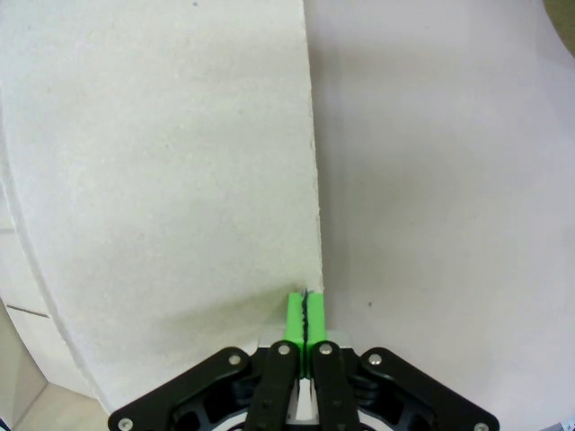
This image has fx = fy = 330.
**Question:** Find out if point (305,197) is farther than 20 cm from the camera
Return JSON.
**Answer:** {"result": false}

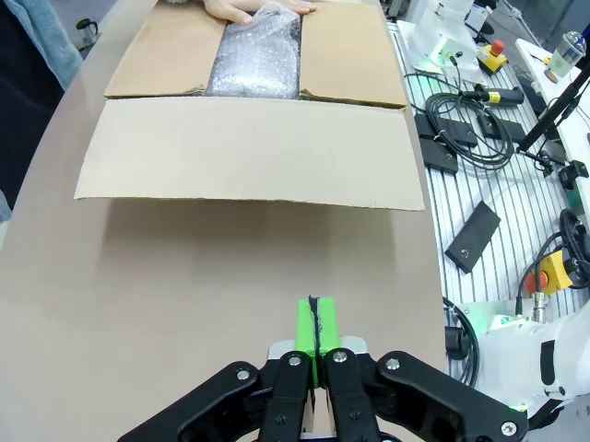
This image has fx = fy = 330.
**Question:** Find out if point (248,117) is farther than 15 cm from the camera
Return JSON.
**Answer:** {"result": true}

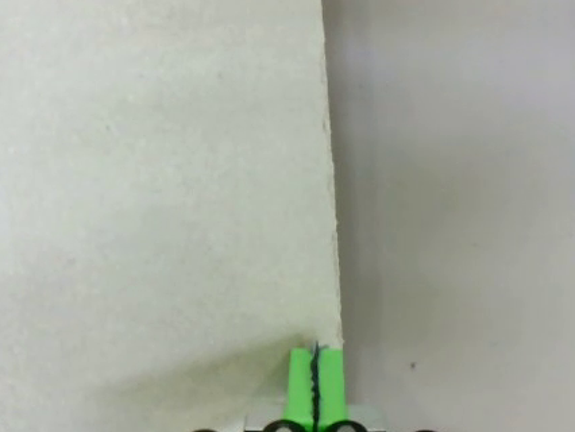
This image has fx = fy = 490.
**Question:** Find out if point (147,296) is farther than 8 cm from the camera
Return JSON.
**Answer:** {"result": true}

